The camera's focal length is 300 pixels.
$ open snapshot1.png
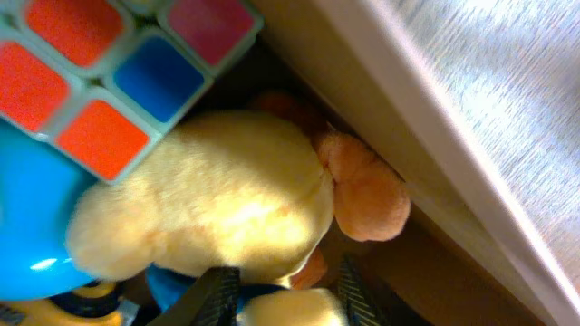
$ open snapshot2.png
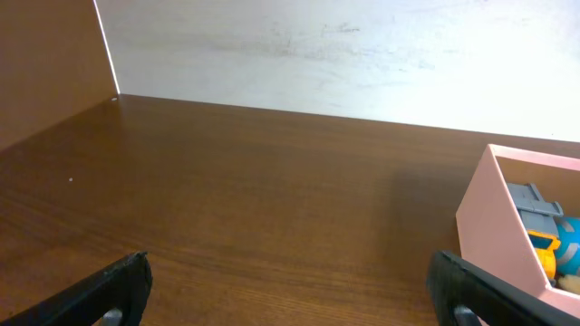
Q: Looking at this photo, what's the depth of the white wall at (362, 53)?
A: 0.547 meters
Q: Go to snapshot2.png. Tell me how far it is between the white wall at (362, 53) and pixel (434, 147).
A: 0.216 meters
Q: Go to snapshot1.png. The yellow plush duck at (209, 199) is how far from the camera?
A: 0.079 meters
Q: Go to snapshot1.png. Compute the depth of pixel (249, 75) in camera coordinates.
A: 0.122 meters
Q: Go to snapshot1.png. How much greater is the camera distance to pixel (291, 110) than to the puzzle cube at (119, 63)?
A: 0.043 meters
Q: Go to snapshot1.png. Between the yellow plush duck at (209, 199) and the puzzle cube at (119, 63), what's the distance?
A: 0.039 meters
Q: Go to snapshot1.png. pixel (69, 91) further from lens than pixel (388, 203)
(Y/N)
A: N
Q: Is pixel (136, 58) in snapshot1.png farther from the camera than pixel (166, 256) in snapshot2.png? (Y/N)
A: N
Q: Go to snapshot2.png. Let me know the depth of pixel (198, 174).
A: 0.432 meters
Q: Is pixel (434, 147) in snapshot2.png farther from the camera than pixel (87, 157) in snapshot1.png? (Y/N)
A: Y
